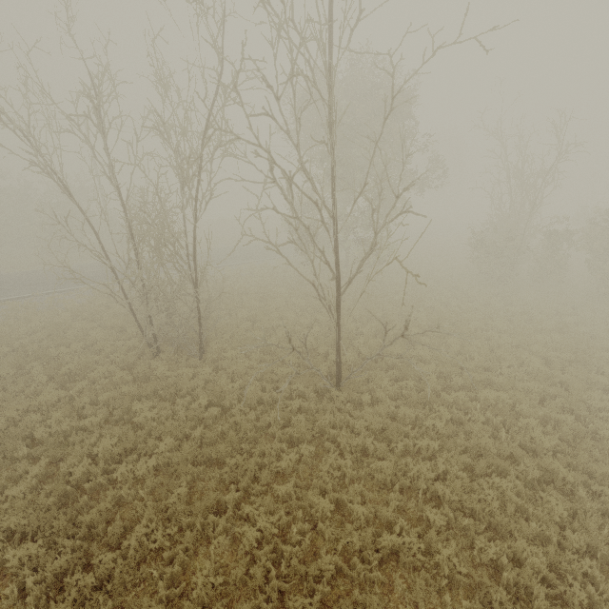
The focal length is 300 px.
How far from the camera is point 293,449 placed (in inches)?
328

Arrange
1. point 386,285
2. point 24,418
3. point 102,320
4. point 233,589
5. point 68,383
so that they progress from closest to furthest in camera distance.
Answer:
point 233,589
point 24,418
point 68,383
point 102,320
point 386,285

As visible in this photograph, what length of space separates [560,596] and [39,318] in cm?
2118

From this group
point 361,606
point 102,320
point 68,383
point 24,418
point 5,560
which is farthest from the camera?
point 102,320

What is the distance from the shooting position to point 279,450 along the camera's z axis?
8164 mm

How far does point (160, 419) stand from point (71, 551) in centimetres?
345

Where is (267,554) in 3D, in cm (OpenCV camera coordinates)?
(-70, 477, 582)

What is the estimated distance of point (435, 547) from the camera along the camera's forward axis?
19.3 ft

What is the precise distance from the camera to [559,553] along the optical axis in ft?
19.1

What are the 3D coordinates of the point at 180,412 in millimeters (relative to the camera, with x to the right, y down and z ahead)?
(-3868, 3364, 9484)

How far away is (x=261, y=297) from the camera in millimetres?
18094

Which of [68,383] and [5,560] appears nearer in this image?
[5,560]

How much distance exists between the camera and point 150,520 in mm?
6469

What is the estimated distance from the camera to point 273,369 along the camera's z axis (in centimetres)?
1164

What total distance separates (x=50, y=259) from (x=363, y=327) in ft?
94.0

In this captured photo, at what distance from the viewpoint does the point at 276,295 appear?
18.9m

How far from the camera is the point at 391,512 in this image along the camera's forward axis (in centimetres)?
669

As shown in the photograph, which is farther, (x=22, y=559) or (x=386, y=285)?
(x=386, y=285)

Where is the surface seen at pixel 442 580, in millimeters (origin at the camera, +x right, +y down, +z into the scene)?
(2521, 5067, 5582)

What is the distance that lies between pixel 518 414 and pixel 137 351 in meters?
14.2

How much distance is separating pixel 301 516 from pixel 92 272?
24164mm

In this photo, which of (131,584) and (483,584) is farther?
(131,584)
